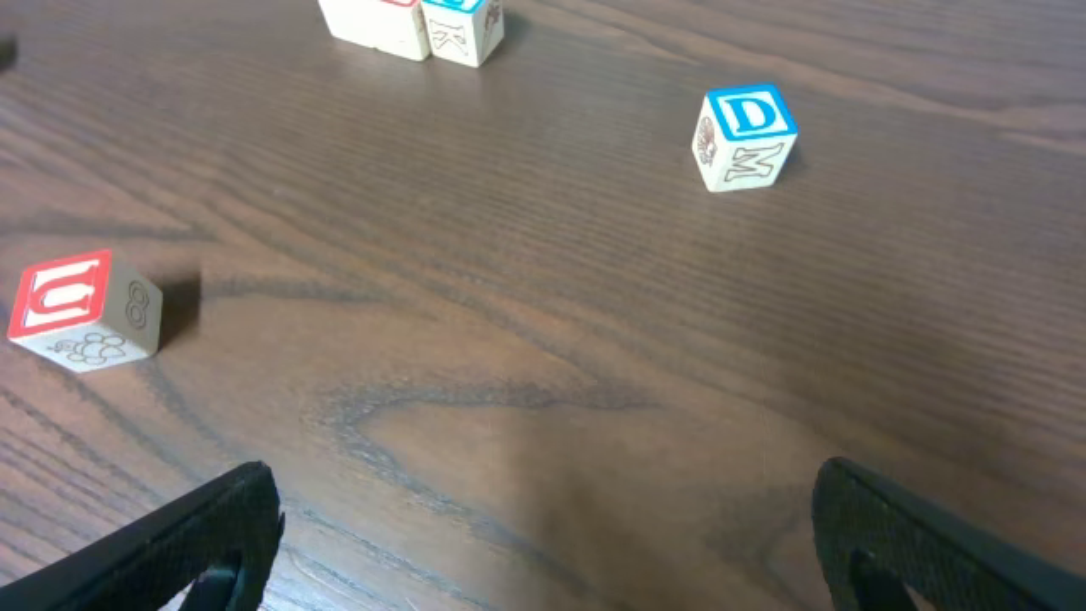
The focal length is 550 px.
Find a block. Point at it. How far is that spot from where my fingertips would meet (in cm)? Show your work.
Where the fingertips would meet: pixel (536, 505), depth ≈ 9.5 cm
Block: pixel (89, 304), depth ≈ 18.6 cm
Forward = object depth - fingertip depth = 18.6 - 9.5 = 9.1 cm
Right of the fingertips ≈ -15.3 cm
Down from the fingertips ≈ -3.4 cm
Total distance = sqrt(forward^2 + right^2 + down^2) = sqrt(9.1^2 + (-15.3)^2 + (-3.4)^2) = 18.1 cm
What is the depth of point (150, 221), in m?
0.24
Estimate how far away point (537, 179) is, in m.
0.24
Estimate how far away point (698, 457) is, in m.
0.18
